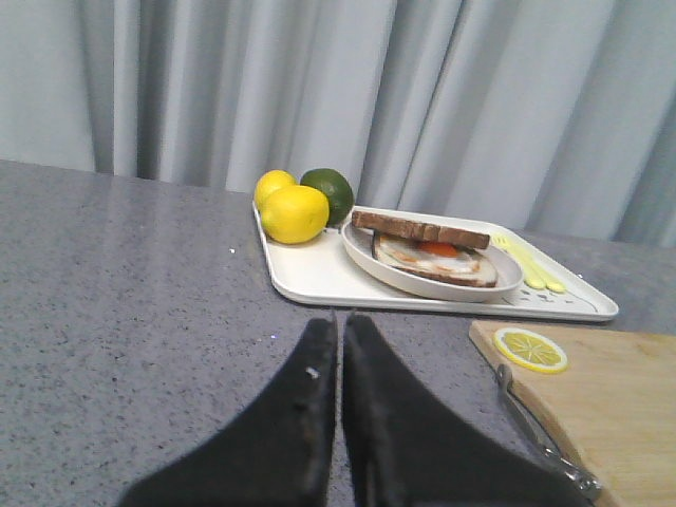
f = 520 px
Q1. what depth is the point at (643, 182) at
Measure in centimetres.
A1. about 91.8 cm

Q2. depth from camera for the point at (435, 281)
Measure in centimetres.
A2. about 50.9 cm

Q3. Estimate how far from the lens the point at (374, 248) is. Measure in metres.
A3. about 0.543 m

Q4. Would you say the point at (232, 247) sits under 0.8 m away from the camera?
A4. yep

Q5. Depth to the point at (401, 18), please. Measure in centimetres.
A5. about 69.6 cm

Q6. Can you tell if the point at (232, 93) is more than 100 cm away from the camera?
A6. nope

